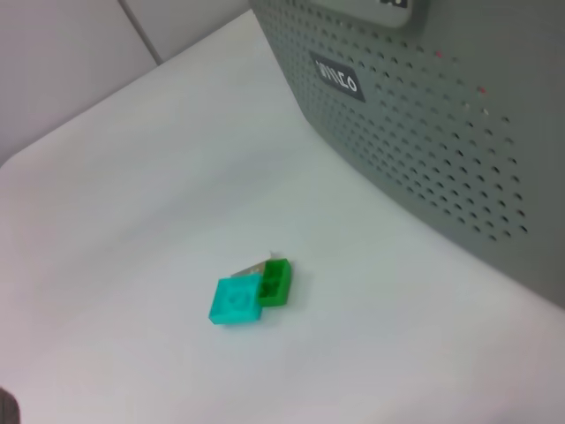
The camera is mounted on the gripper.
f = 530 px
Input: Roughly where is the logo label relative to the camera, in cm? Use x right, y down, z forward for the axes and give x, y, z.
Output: 2.9, -7.9, 30.4
